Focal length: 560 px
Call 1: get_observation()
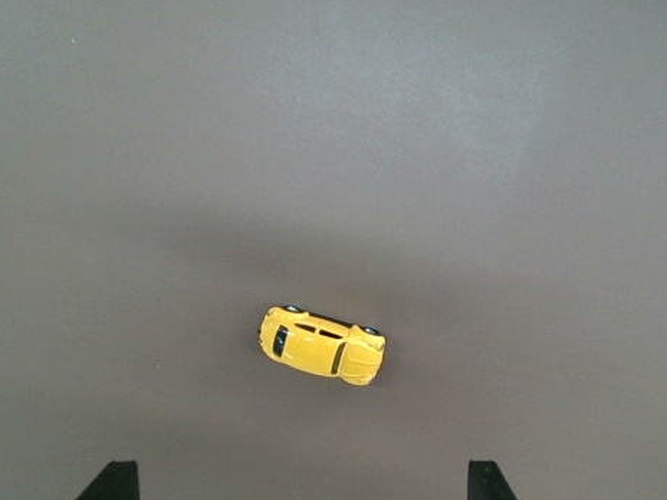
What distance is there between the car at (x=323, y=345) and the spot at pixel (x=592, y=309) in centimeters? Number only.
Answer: 23.1
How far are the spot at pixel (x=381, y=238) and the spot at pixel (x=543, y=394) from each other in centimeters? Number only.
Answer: 19.8
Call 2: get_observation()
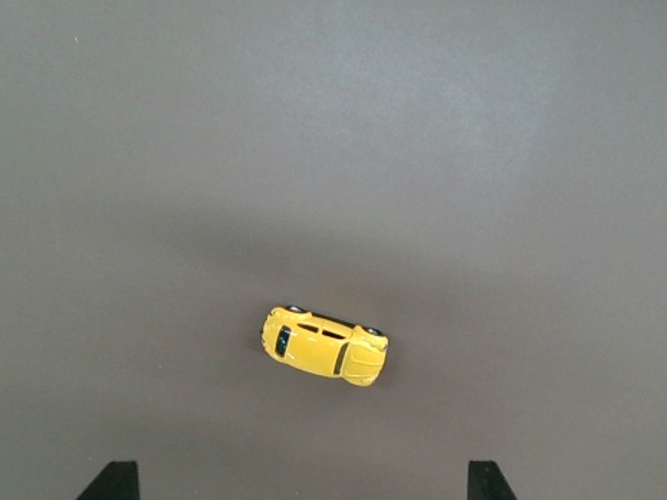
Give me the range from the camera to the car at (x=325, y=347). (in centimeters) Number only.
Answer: 44.9
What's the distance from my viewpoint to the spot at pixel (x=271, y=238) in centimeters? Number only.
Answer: 47.4
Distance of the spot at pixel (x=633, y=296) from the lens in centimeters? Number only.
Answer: 46.4
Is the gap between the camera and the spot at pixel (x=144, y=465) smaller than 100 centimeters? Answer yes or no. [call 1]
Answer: Yes
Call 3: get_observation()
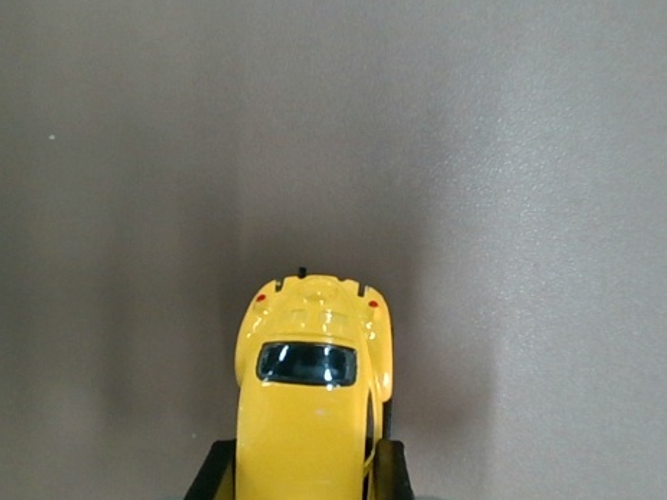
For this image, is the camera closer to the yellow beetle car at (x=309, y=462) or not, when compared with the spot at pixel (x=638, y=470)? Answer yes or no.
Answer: Yes
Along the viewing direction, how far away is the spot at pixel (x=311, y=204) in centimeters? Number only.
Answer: 17.2
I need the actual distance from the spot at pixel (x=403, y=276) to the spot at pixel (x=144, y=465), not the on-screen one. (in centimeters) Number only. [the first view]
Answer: 29.6
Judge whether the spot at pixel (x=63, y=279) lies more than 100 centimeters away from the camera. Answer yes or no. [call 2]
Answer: No
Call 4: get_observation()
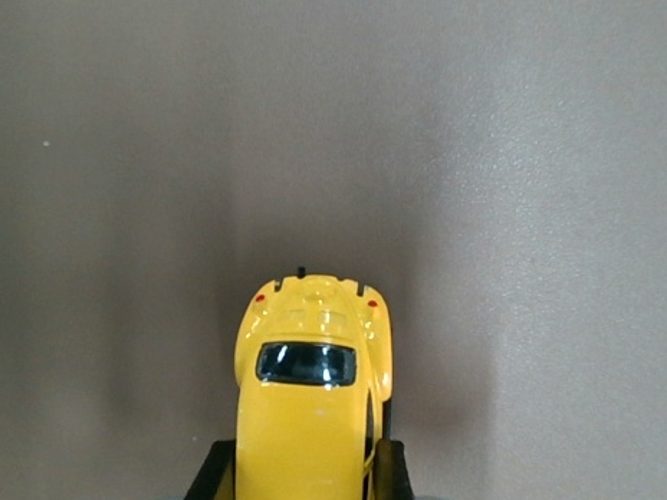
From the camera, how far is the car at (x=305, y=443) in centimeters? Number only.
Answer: 14.2
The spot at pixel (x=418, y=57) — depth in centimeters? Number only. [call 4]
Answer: 16.6
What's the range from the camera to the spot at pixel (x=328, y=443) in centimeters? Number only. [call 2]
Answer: 50.0
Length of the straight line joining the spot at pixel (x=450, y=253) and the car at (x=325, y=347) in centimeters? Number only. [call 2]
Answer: 13.0
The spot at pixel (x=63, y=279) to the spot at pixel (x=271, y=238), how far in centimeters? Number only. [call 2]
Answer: 18.7
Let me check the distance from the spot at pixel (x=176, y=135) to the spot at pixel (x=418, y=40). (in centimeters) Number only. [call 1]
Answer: 21.2
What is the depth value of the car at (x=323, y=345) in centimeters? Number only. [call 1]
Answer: 45.1
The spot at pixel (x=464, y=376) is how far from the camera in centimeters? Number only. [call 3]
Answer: 17.1
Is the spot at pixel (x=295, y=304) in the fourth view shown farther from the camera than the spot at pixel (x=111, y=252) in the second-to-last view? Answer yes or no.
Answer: No
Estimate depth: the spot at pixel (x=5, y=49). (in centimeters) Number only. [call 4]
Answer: 17.8
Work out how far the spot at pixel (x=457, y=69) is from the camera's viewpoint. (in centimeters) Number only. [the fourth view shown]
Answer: 16.5
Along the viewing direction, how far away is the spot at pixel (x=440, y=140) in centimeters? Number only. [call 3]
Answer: 16.8
